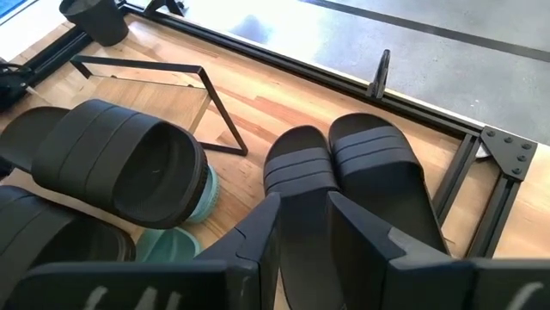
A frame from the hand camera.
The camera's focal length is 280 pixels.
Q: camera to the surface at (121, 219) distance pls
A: 0.240 meters
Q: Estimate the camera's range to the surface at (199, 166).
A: 0.255 meters
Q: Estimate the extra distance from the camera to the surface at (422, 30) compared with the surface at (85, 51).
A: 0.991 meters
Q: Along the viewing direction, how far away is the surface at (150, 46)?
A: 0.651 meters
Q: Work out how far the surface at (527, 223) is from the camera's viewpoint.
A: 0.318 meters
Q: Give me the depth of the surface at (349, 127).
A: 0.393 meters
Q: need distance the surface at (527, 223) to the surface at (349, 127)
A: 0.234 meters
